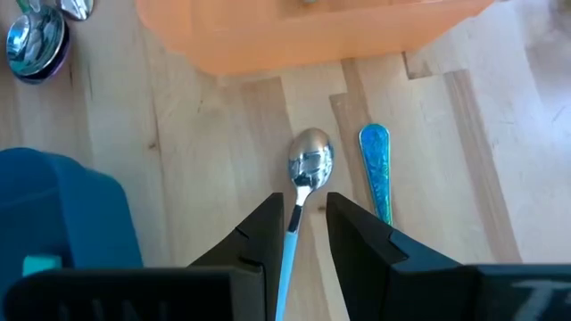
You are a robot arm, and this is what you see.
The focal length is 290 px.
Prompt: After a horizontal flip of this frame, like a selfie preview, where would the patterned blue spoon handle at pixel [373, 136] appear: right or left?
Response: left

Prompt: Turning the photo upside down by spinning it 180 degrees, on which side would the patterned blue spoon handle at pixel [373, 136] appear, left or right?
Response: left

